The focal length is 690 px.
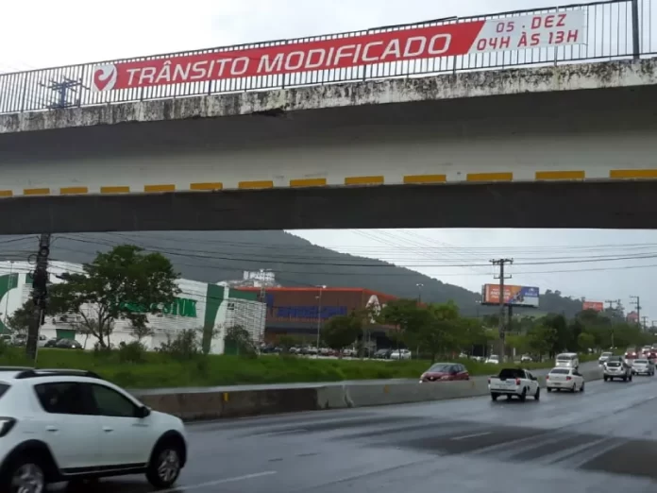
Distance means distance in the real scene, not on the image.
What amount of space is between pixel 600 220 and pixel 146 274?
1540 inches

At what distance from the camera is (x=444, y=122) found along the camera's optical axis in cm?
1218

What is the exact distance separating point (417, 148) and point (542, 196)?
2.48m

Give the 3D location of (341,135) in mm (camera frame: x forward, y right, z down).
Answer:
(12898, 239, -2081)

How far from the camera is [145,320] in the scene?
162ft

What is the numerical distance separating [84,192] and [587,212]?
1036 cm

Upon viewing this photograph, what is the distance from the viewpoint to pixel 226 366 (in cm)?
4131

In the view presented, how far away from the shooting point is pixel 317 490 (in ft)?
29.1

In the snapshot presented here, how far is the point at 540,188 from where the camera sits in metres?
12.0

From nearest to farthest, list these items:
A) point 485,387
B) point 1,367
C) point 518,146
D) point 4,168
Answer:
point 1,367 < point 518,146 < point 4,168 < point 485,387

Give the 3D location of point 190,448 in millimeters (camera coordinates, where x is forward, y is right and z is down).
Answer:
(12461, -2507, 3653)

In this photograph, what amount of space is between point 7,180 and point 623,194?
519 inches

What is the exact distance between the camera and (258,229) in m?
16.4

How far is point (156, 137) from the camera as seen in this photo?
14266 mm

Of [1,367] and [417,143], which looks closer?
[1,367]

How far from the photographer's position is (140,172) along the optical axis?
14406 mm

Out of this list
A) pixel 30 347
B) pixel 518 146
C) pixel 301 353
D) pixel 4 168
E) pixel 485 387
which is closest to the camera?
pixel 518 146

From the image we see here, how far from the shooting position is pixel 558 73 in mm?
10820

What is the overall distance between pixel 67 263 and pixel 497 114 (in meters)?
69.9

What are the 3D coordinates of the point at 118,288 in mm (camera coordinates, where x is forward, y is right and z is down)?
(47656, -14559, 2912)

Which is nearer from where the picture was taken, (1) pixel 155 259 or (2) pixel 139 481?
(2) pixel 139 481

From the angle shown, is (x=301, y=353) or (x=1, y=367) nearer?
(x=1, y=367)

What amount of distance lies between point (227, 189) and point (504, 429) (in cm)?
1061
